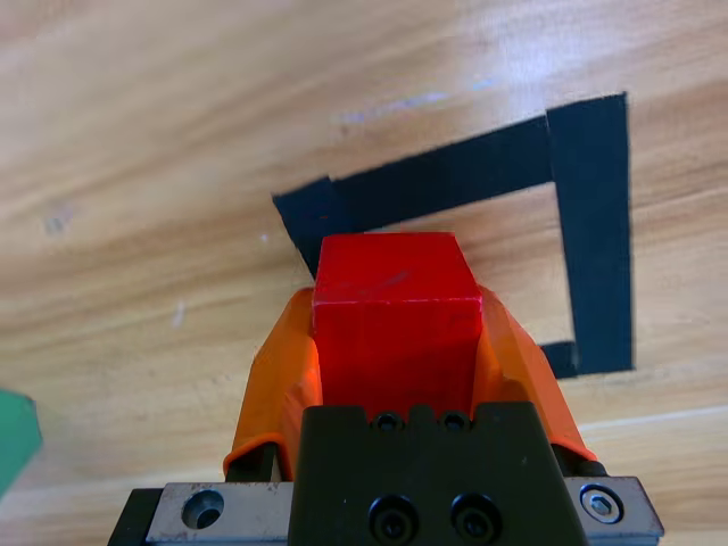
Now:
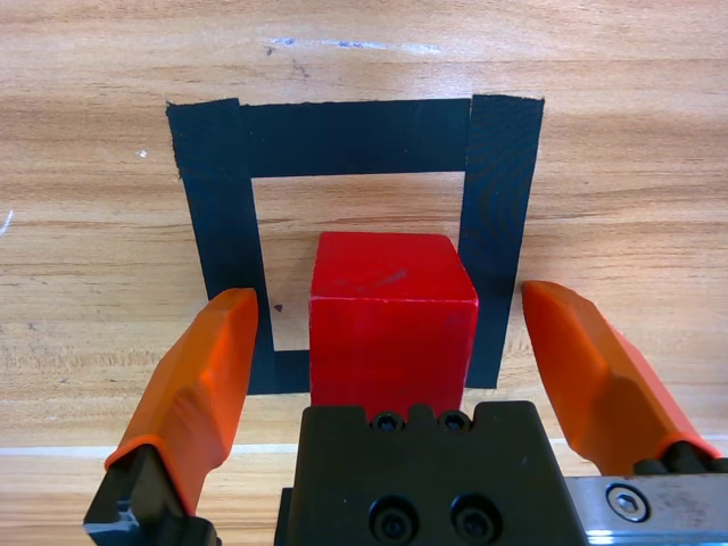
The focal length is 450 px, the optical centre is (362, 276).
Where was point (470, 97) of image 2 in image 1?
[544, 113]
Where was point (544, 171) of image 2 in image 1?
[642, 159]
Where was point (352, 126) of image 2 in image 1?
[433, 171]
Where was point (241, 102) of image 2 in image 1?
[331, 177]
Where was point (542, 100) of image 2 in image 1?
[623, 94]
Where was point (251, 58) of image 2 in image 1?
[331, 140]
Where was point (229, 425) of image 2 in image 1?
hidden
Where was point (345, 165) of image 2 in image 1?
[435, 205]
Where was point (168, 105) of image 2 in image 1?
[273, 196]
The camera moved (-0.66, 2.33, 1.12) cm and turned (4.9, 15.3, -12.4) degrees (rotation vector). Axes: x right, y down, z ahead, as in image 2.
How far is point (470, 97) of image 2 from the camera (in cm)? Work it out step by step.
Match in image 1: (544, 113)
Lens distortion: small
With the camera's turn undone = (544, 113) rotated by (-4.9, -15.3, 12.4) degrees = (437, 192)
Shift in y = 192 - 97 = 95 px
Pixels from centre = 192 - 276 = -84 px
Depth = (focal length · move down - pixels from centre · move ahead) / shift = (450 · 2.33 - (-84) · 1.12) / 95 = (1048.5 - (-94.08)) / 95 = 1142.58 / 95 = 12.0 cm
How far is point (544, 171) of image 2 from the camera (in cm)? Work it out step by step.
Match in image 1: (642, 159)
Lens distortion: small
With the camera's turn undone = (642, 159) rotated by (-4.9, -15.3, 12.4) degrees = (506, 253)
Shift in y = 253 - 171 = 82 px
Pixels from centre = 253 - 276 = -23 px
Depth = (focal length · move down - pixels from centre · move ahead) / shift = (450 · 2.33 - (-23) · 1.12) / 82 = (1048.5 - (-25.76)) / 82 = 1074.26 / 82 = 13.1 cm
